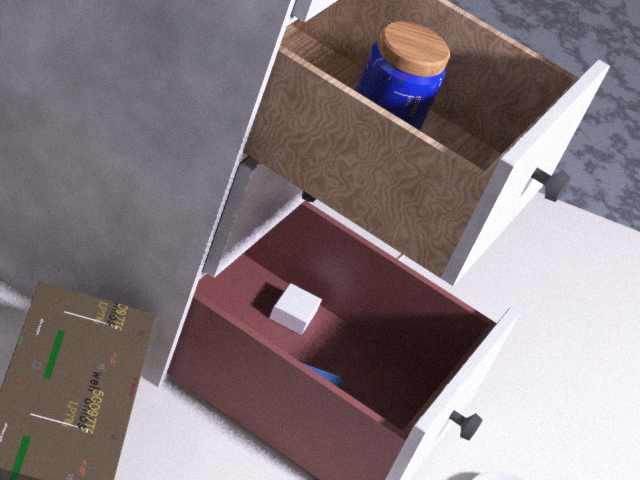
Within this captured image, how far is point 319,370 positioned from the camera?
4.434ft

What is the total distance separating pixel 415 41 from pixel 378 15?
124 mm

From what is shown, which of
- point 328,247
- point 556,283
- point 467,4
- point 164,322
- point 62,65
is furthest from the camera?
point 467,4

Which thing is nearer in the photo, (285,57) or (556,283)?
(285,57)

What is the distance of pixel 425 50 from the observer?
1.164 metres

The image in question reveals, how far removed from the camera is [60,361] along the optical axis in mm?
1218

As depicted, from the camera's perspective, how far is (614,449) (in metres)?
1.476

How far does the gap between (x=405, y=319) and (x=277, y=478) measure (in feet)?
0.749

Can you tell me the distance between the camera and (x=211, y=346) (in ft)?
4.276

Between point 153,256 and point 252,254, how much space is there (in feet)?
0.811

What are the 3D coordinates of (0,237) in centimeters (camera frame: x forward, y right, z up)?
(136.1, -31.0, 0.2)

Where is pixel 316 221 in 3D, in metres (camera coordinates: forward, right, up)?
(1.435, -0.004, 0.019)

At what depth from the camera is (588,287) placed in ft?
5.471

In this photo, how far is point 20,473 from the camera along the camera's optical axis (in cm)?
111.9

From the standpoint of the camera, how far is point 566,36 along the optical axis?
404.1 cm

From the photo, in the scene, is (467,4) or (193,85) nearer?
(193,85)

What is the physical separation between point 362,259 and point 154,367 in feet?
0.798
